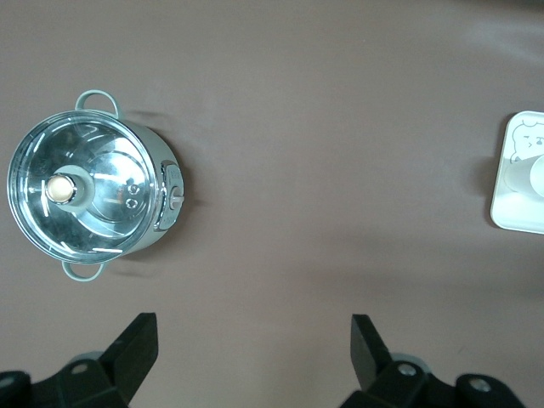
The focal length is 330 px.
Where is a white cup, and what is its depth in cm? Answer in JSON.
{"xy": [524, 176], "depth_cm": 55.3}
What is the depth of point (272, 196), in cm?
64.0
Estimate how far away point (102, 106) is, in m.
0.64
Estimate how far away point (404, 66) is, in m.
0.61
